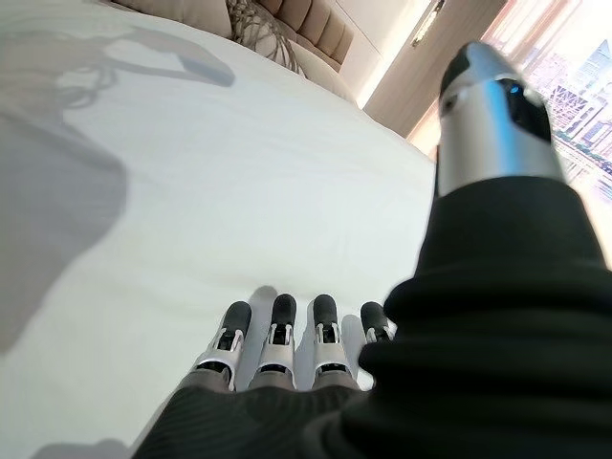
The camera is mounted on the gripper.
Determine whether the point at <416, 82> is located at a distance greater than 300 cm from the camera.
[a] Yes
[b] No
[b]
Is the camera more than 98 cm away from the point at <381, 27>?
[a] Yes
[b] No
[a]
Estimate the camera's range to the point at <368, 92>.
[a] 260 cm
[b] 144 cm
[a]
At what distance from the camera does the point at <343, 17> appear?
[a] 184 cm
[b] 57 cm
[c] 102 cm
[a]
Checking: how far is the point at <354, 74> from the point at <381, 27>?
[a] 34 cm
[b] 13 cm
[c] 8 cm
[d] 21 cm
[a]
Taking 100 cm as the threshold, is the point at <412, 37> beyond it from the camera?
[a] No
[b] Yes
[b]
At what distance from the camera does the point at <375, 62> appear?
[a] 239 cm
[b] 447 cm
[a]
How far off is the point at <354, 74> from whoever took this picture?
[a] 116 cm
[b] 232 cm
[b]
